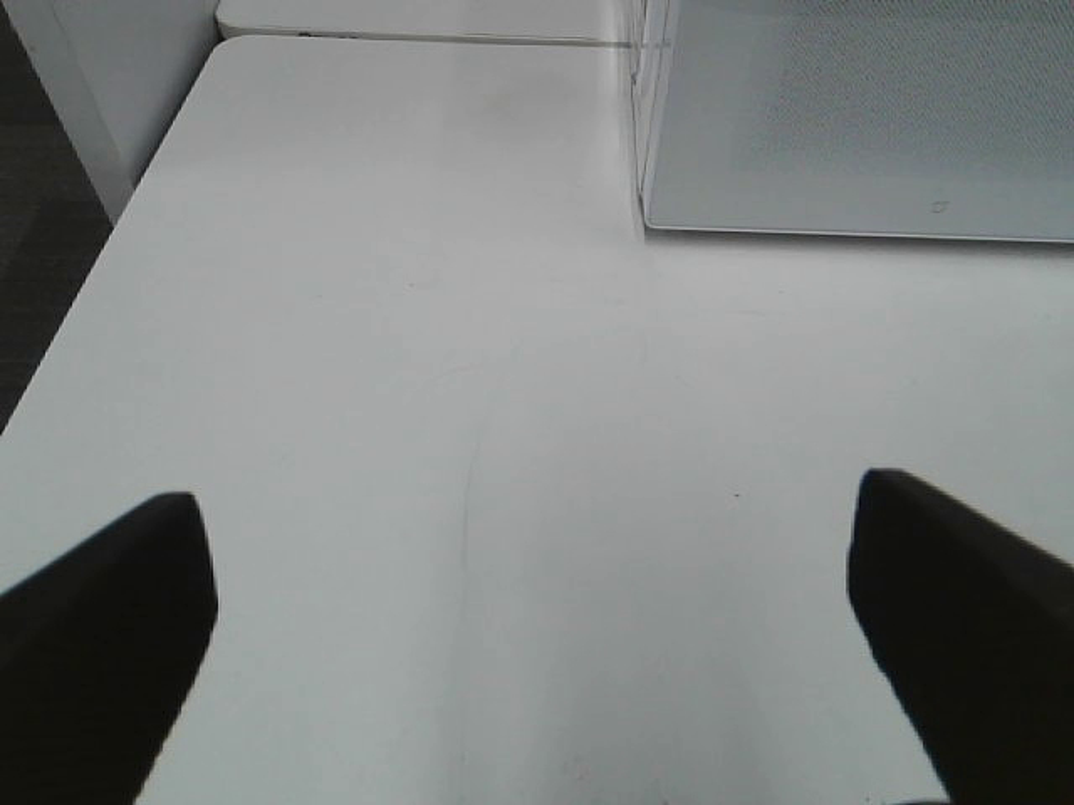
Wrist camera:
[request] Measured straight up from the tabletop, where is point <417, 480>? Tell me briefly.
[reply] Measured up from the tabletop, point <417, 480> is at 0 mm.
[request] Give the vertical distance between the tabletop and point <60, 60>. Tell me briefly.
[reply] Relative to the tabletop, the height of point <60, 60> is 89 mm.
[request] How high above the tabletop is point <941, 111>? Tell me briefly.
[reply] Relative to the tabletop, the height of point <941, 111> is 101 mm.
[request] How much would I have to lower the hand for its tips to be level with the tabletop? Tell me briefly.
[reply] The fingertips are 240 mm off the tabletop.
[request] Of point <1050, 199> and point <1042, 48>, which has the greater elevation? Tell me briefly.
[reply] Of point <1050, 199> and point <1042, 48>, point <1042, 48> is higher.
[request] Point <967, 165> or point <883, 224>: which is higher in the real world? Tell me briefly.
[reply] The one that's higher is point <967, 165>.
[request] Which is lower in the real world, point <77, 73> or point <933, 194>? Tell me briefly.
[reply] The one that's lower is point <933, 194>.
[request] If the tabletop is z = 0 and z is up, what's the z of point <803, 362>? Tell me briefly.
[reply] Relative to the tabletop, the height of point <803, 362> is 0 mm.
